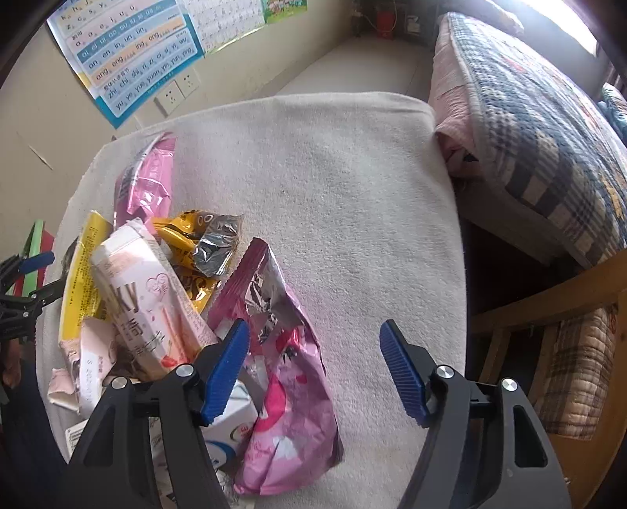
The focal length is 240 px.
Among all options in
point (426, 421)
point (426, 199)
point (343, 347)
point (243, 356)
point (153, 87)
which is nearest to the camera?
point (426, 421)

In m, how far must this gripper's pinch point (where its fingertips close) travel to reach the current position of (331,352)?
0.03

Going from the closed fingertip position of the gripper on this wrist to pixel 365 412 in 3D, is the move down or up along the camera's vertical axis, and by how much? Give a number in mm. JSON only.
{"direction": "down", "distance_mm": 57}

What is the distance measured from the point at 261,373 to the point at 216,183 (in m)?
0.17

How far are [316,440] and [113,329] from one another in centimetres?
13.1

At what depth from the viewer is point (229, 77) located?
0.68 m

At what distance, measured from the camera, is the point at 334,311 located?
6.03 inches

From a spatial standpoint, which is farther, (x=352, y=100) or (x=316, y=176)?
(x=352, y=100)

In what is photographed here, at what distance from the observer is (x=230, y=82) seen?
700 millimetres

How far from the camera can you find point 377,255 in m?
0.16

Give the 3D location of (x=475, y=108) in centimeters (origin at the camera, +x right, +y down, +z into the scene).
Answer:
(15.9, -15.2, 15.8)

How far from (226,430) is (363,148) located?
0.750 ft

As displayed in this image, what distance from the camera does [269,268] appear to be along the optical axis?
5.16 inches

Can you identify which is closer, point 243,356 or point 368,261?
point 243,356

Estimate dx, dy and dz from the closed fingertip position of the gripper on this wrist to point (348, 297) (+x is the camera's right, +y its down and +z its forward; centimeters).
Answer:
(2.2, -1.4, 2.6)

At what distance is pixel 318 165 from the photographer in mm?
195

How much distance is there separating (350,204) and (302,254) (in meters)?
0.05

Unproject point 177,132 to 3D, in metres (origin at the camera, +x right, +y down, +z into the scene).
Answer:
(-0.178, -0.172, 0.243)

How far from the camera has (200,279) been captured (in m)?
0.16

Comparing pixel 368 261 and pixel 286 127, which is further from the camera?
pixel 286 127

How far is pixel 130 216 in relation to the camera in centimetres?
12.7

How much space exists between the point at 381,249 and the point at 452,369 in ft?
0.34

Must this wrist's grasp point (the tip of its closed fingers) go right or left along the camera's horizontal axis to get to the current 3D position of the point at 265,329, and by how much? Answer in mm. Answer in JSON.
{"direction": "left", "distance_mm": 30}

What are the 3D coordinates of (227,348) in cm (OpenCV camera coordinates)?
(-3.5, 3.4, 8.9)

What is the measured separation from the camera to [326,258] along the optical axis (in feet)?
0.55

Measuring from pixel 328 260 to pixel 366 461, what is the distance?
0.14 m

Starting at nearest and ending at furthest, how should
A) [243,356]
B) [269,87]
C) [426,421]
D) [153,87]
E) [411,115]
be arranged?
[426,421] < [243,356] < [411,115] < [153,87] < [269,87]
